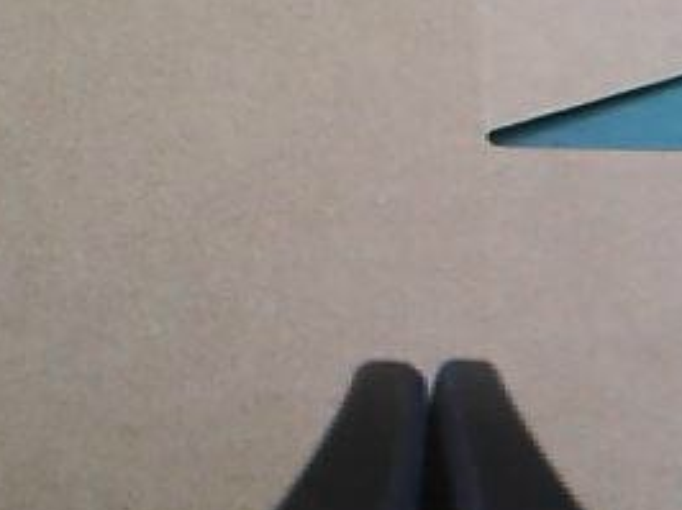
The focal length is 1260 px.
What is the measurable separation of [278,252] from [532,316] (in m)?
0.045

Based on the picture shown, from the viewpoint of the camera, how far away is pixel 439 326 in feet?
0.707

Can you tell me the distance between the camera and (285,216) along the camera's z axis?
0.221m

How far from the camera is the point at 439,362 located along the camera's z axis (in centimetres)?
21.4

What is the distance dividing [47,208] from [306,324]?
0.049m

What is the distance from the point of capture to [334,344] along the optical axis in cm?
21.5

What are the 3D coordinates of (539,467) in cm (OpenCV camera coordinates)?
(1.5, 1.6, 9.9)

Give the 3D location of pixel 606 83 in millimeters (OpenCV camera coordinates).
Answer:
(48, -31, 225)

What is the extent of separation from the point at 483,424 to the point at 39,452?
12.5cm

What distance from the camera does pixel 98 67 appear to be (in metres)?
0.229

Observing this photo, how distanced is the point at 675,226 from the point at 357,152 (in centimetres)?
5.7

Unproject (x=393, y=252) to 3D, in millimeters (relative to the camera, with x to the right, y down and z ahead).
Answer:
(9, 0, 219)

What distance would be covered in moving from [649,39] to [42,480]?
0.423 ft

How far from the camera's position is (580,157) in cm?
22.2

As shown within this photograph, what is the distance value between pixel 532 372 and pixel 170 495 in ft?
0.203

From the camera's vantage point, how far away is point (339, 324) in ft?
0.709

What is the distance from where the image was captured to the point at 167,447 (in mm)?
212

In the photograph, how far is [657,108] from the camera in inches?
8.80
